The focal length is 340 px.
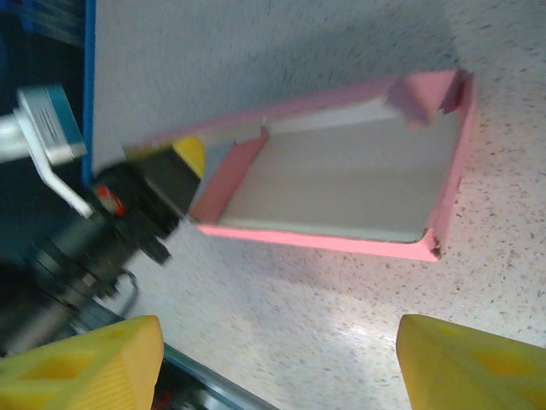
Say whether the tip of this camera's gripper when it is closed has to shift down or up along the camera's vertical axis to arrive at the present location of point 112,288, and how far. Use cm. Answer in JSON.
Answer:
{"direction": "down", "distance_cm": 2.3}

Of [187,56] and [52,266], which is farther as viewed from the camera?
[187,56]

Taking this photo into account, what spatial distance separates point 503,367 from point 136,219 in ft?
0.671

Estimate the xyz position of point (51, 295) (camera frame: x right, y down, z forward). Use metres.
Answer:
(-0.142, 0.056, 0.210)

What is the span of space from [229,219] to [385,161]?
0.138 meters

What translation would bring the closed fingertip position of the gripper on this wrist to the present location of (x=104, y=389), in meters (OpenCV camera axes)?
(-0.035, 0.001, -0.028)

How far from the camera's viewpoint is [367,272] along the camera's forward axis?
29.0 cm

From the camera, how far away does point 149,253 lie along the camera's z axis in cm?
22.2

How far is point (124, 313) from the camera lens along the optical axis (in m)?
0.558

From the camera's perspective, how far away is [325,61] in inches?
12.37

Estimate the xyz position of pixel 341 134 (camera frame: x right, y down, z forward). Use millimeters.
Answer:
(59, -64, 291)

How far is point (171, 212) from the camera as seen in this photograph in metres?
0.252

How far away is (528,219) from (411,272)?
0.287 feet

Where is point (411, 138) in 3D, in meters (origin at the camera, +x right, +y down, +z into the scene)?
(0.100, -0.051, 0.242)

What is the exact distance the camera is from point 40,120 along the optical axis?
19.9cm

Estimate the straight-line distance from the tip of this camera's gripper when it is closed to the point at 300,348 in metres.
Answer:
0.266

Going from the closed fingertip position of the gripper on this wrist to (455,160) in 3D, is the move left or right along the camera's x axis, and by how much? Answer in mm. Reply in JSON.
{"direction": "right", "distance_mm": 97}

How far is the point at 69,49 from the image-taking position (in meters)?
0.647

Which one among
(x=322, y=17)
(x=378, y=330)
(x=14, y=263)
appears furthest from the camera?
(x=322, y=17)

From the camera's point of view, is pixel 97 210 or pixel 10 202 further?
pixel 10 202

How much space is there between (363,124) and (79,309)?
0.257 meters

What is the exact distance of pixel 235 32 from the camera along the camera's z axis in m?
0.388

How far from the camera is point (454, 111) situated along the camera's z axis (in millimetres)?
232

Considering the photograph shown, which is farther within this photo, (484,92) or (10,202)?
(10,202)

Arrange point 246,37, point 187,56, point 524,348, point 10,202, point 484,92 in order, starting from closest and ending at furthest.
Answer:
point 524,348, point 484,92, point 246,37, point 187,56, point 10,202

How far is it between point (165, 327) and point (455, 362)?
0.484 metres

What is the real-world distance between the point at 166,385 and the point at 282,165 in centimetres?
36.3
